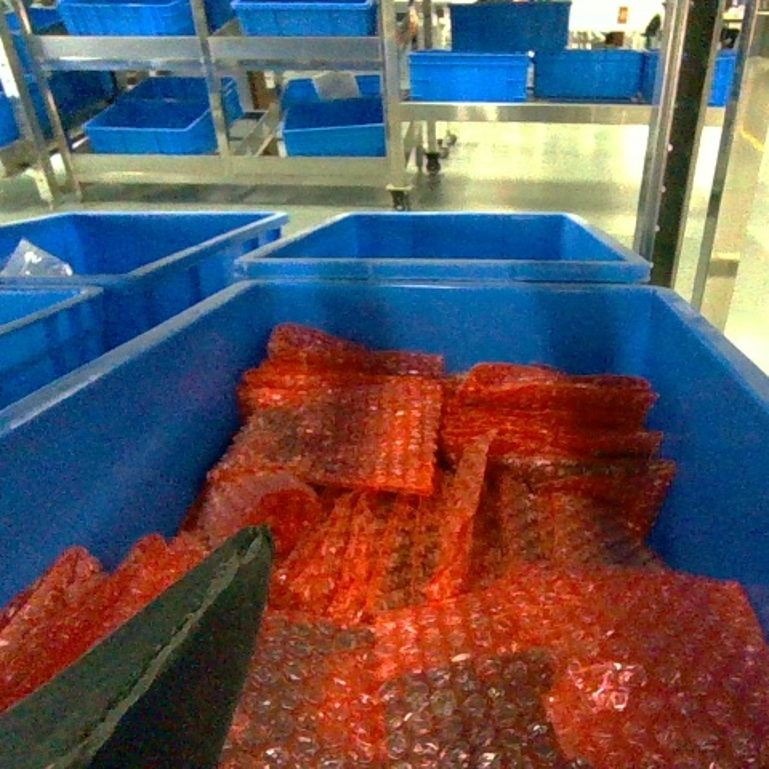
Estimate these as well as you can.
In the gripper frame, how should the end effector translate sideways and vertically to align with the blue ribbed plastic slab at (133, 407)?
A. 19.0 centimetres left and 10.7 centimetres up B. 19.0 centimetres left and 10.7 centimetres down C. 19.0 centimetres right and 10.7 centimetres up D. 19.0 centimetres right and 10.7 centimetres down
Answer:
B
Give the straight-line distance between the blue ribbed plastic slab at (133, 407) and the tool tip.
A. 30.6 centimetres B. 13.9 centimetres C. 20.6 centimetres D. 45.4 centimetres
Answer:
A
